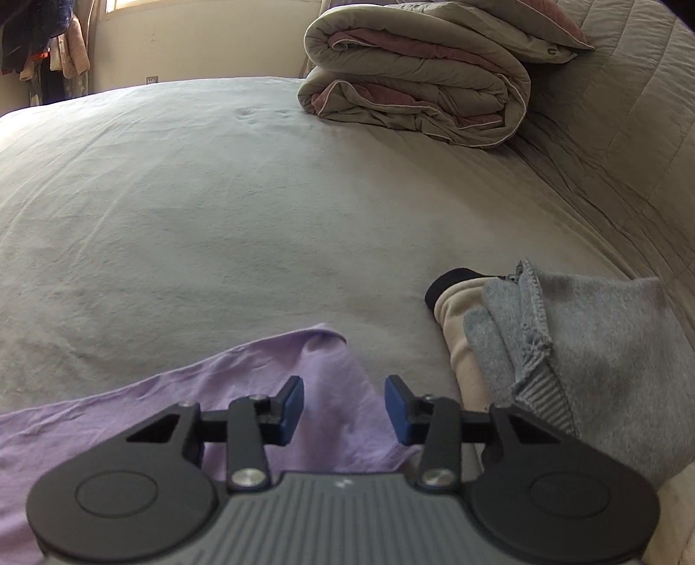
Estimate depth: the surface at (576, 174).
The surface at (576, 174) lies at roughly 0.493 m from the camera.
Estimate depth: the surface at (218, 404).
The surface at (218, 404) lies at roughly 0.172 m from the camera.
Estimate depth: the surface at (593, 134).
The surface at (593, 134) lies at roughly 0.448 m from the camera.
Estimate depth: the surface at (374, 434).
The surface at (374, 434) lies at roughly 0.164 m from the camera.
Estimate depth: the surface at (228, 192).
The surface at (228, 192) lies at roughly 0.323 m from the camera.
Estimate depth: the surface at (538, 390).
The surface at (538, 390) lies at roughly 0.113 m from the camera.
